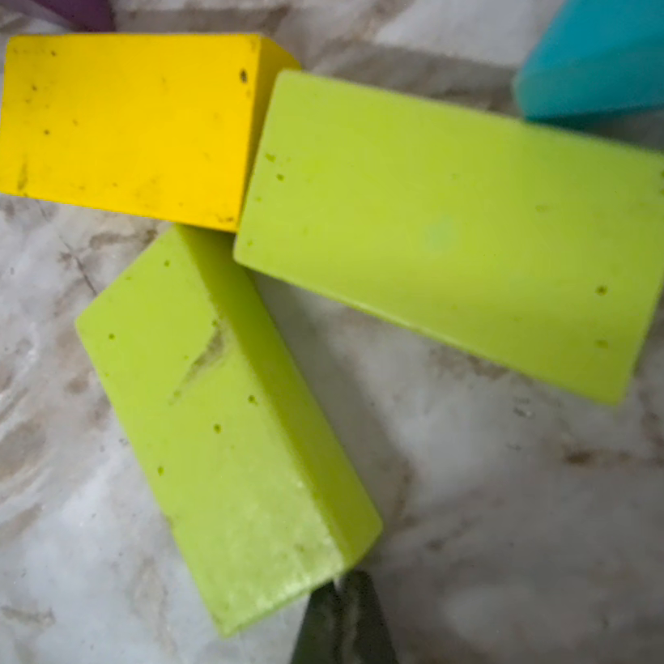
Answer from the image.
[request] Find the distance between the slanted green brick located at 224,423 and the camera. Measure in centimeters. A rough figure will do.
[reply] 9 cm
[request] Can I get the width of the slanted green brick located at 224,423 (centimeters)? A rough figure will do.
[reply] 3 cm
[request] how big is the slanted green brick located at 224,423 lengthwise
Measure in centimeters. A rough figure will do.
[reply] 6 cm
